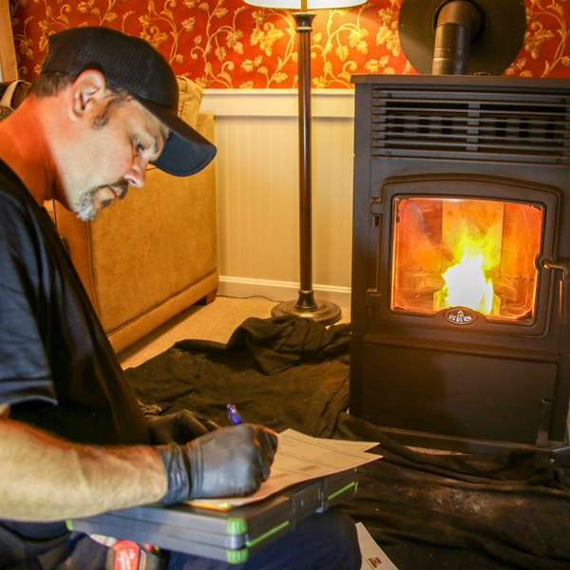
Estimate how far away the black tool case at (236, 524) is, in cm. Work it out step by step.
Edges: (72, 527), (356, 476)
Physical size: about 32.7 cm
Apparent size = sqrt((356 - 72)^2 + (527 - 476)^2) = 289 px
Focal length: about 600 px
Depth = focal length * physical size / apparent size = 600 * 32.7 / 289 = 67.9 cm
